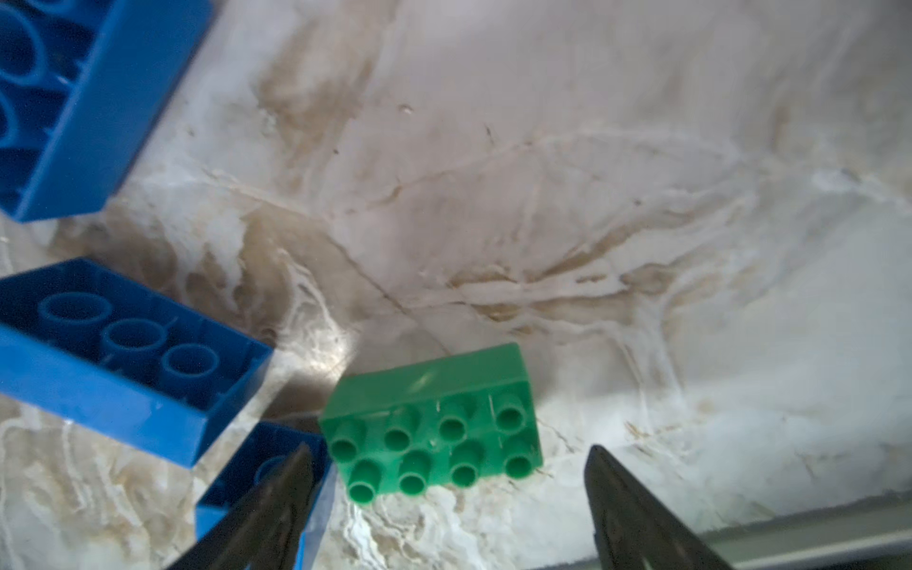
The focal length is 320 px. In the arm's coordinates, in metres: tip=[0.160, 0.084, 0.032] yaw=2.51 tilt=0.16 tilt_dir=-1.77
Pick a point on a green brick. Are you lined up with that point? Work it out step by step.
Green brick: pixel (435, 422)
Going straight down, the gripper lands at: (445, 464)
Gap right in the image ≈ -0.002 m
Gap up in the image ≈ 0.013 m
Image right, in the arm's axes = (cos(yaw), sin(yaw)) = (cos(2.51), sin(2.51)) = (-0.807, 0.590)
Image up, in the arm's axes = (-sin(yaw), cos(yaw)) = (-0.590, -0.807)
Move = gap right * image right + gap up * image up = -0.002 * (-0.807, 0.590) + 0.013 * (-0.590, -0.807) = (-0.006, -0.012) m
Goal = tip + move = (0.160, 0.084) + (-0.006, -0.012) = (0.154, 0.072) m
Length of the move = sqrt((-0.006)^2 + (-0.012)^2) = 0.013 m
Lined up (within 0.02 m)? 0.013 < 0.02, so yes
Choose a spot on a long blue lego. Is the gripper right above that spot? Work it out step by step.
Long blue lego: pixel (273, 440)
Going straight down, the gripper lands at: (445, 464)
Gap right in the image ≈ -0.061 m
Gap up in the image ≈ -0.006 m, ignoring height (the point only appears above the landing spot because of the viewpoint)
Image right, in the arm's axes = (cos(yaw), sin(yaw)) = (cos(2.51), sin(2.51)) = (-0.807, 0.590)
Image up, in the arm's axes = (-sin(yaw), cos(yaw)) = (-0.590, -0.807)
Move = gap right * image right + gap up * image up = -0.061 * (-0.807, 0.590) + (-0.006) * (-0.590, -0.807) = (0.053, -0.031) m
Goal = tip + move = (0.160, 0.084) + (0.053, -0.031) = (0.213, 0.053) m
Length of the move = sqrt(0.053^2 + (-0.031)^2) = 0.061 m
Lined up (within 0.02 m)? 0.061 >= 0.02, so no
